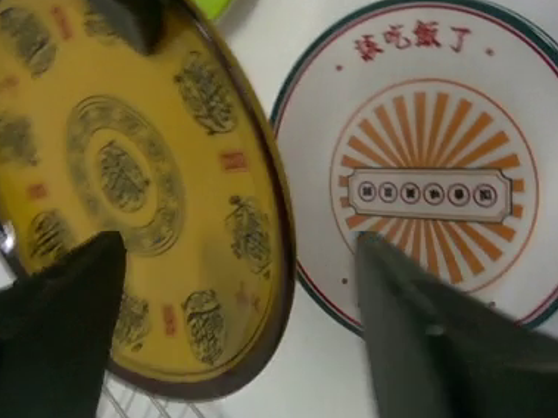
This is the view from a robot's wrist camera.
Q1. Are the camera and the point at <171, 283> separated by more than 32 centimeters? Return JSON.
A1. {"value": false}

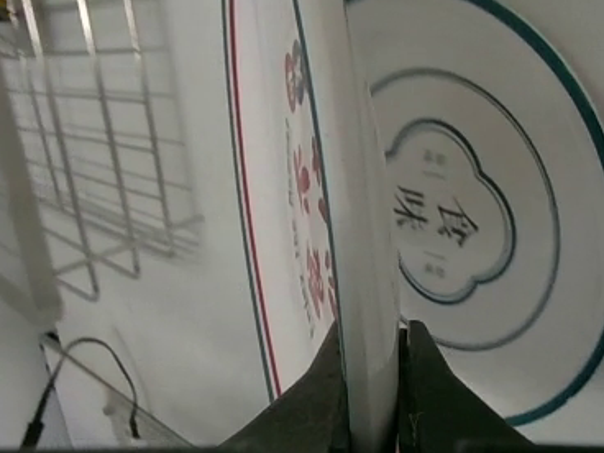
Q2. Are the camera and the point at <407, 245> separated by more than 10 centimeters? Return JSON.
A2. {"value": true}

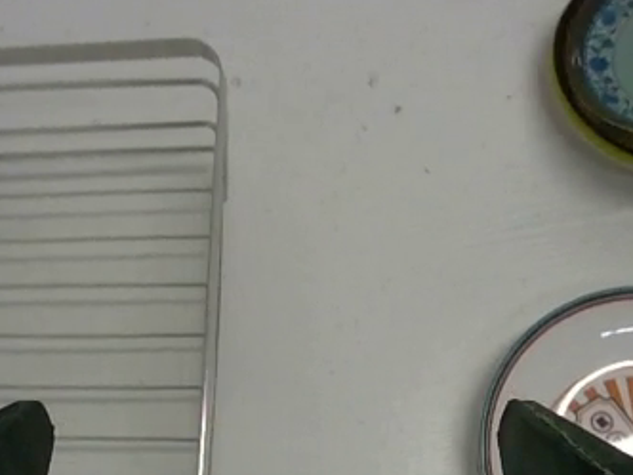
Q3. Are the camera and the point at <319, 302> separated by more than 20 centimeters? Return JSON.
A3. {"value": true}

